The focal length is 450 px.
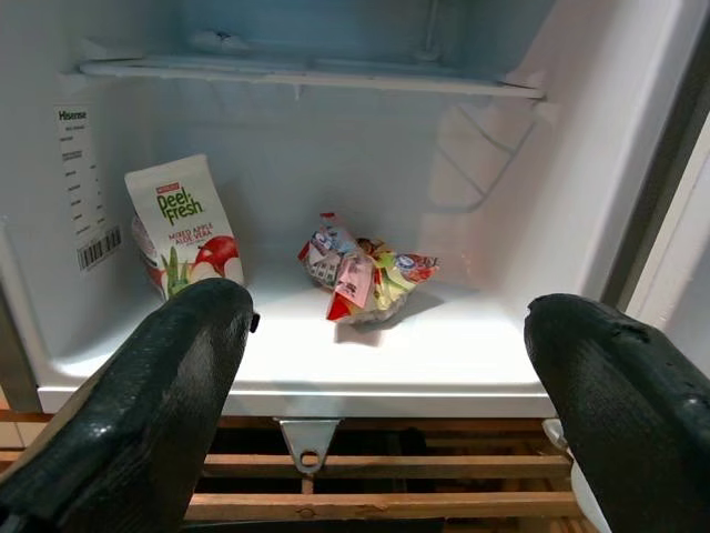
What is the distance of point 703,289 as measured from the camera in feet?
0.53

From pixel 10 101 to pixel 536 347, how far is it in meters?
0.30

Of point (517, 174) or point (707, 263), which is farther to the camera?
point (517, 174)

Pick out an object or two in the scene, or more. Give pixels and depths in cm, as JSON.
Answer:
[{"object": "juice carton", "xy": [182, 228], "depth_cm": 36.3}]

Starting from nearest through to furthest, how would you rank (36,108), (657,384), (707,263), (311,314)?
(657,384) → (707,263) → (36,108) → (311,314)

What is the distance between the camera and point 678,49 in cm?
22.5

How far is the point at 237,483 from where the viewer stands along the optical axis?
297 mm

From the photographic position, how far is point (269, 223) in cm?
45.6

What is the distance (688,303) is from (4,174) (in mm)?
336

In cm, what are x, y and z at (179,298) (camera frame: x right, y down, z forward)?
(-3.2, 0.7, 8.1)

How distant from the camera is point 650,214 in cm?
24.8

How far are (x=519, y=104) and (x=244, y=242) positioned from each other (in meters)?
0.29

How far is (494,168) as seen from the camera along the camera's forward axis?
425 millimetres

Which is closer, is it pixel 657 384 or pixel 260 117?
pixel 657 384

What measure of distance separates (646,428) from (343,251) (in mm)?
325

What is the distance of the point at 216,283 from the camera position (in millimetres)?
92

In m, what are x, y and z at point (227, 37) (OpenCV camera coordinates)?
(-0.131, -0.231, 0.461)

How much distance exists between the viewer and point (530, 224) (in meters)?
0.36
